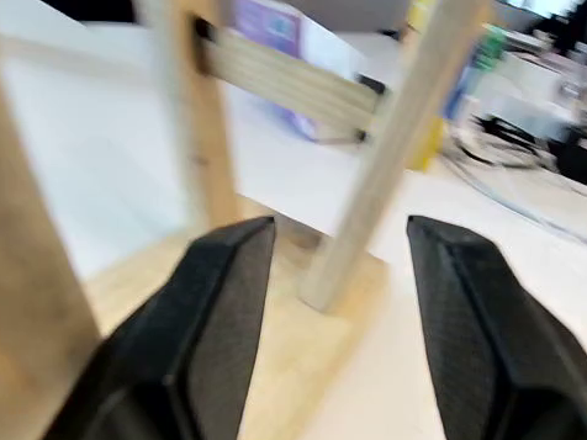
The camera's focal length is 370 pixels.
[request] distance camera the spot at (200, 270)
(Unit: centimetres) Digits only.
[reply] 6.9
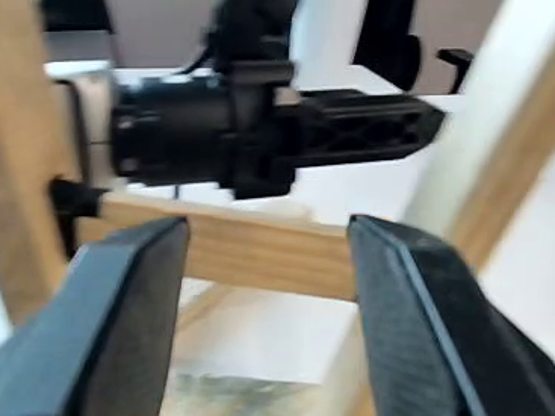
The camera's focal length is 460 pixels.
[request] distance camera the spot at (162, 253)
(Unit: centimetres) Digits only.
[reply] 8.3
